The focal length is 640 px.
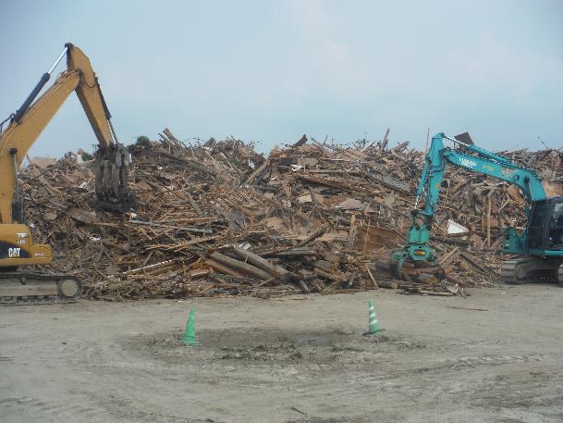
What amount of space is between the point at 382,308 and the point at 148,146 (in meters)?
14.3

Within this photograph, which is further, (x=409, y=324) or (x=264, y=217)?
(x=264, y=217)

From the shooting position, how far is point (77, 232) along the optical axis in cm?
1850

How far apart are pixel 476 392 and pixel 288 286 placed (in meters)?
9.50

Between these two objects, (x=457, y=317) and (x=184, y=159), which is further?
(x=184, y=159)

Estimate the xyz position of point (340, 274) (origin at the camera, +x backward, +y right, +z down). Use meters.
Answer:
(-17.08, 1.58, 1.68)

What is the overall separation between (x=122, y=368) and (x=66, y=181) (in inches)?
639

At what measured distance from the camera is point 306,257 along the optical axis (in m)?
17.2

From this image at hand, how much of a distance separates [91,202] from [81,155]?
38.7 feet

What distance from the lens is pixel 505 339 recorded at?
35.8 feet

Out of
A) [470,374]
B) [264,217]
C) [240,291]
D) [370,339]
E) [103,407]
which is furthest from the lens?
[264,217]

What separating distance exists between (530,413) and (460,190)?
1999 centimetres

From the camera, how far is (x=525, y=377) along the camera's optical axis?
817cm

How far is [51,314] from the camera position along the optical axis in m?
13.5

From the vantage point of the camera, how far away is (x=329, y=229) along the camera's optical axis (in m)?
19.9

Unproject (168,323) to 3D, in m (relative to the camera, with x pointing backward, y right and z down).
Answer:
(-12.57, -2.22, 2.20)

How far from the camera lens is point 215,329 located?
1173 cm

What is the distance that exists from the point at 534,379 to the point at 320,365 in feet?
9.06

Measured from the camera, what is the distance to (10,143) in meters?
14.6

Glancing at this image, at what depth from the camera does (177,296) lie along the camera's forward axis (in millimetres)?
15818

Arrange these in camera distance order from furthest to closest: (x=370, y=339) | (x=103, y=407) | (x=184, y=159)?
(x=184, y=159) → (x=370, y=339) → (x=103, y=407)

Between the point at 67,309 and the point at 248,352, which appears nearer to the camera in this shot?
the point at 248,352

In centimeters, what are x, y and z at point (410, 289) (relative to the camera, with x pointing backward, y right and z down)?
(-1703, 345, 207)
